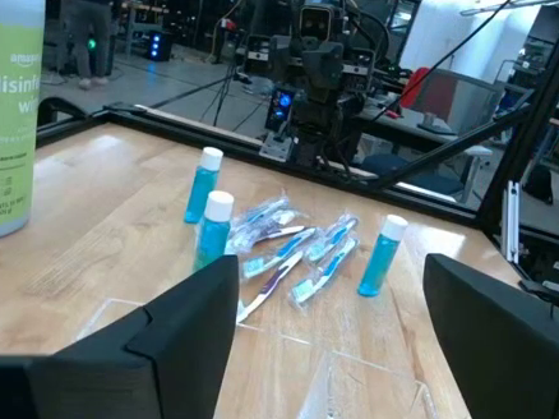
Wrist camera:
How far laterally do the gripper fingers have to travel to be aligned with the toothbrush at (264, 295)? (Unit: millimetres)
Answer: Left by 37 mm
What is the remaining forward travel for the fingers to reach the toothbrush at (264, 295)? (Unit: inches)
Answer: Roughly 9.7 in
